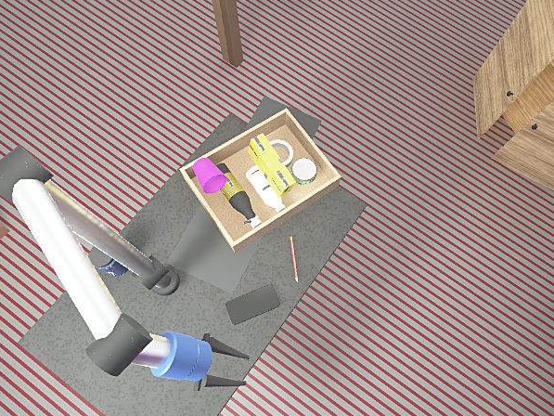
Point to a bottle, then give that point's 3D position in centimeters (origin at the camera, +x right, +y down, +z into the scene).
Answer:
(264, 188), at (-3.6, -5.8, 122.7)

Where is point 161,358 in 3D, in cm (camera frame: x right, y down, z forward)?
(-18.0, 23.5, 61.2)

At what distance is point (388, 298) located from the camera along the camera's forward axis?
201.8 centimetres

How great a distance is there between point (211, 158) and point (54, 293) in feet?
4.384

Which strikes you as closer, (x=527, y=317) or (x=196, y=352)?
(x=196, y=352)

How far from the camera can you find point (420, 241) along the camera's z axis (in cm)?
212.9

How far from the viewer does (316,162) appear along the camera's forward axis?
1309mm

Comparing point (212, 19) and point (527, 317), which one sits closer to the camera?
point (527, 317)

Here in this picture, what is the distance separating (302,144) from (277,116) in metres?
0.125

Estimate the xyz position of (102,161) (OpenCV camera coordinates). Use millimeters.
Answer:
(-980, -260, 2313)

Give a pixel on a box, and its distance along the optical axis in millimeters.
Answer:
(271, 165), 1146 millimeters

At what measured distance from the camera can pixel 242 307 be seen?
3.764ft

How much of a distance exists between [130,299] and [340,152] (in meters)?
1.536

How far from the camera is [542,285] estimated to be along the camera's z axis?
2.034 meters

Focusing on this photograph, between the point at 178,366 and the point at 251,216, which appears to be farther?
the point at 251,216

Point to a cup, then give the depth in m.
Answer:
(207, 173), 1.174 m

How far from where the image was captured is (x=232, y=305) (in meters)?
1.150

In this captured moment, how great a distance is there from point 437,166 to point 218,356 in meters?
1.772

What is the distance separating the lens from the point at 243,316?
1.138m

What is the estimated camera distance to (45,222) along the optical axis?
600 mm
